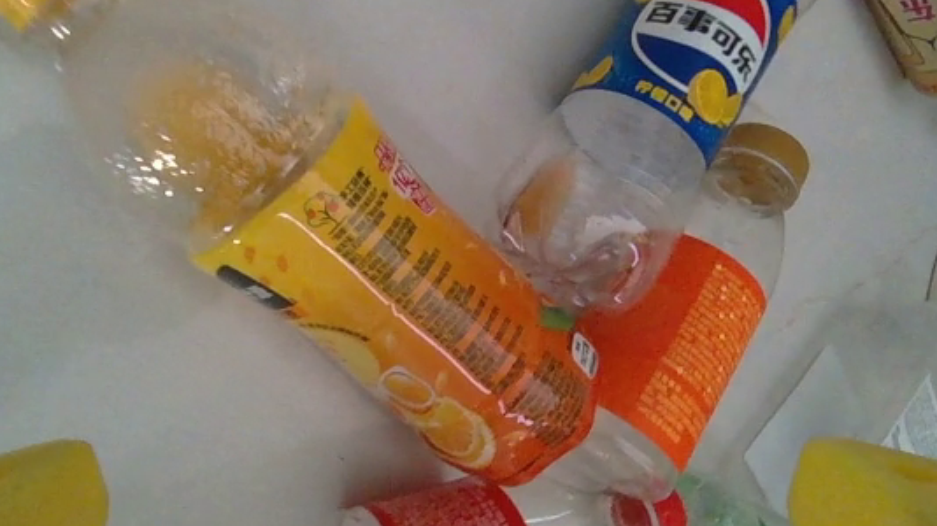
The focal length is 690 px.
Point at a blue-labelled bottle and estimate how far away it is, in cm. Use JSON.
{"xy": [597, 200], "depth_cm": 22.4}
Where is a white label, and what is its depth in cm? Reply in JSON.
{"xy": [920, 430], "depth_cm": 33.5}
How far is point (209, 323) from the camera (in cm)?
21.3
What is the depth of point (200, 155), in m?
0.165
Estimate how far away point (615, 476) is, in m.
0.238
